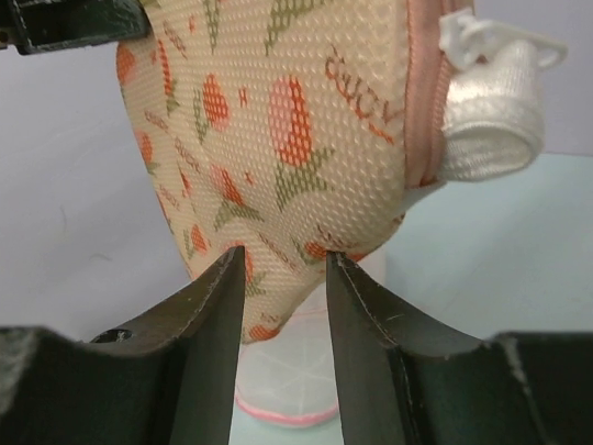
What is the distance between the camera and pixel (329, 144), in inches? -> 4.6 in
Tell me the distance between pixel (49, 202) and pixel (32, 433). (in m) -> 0.783 m
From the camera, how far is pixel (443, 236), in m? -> 0.586 m
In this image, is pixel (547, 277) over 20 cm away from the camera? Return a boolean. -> True
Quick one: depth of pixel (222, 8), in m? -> 0.142 m
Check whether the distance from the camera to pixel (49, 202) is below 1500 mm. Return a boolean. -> True
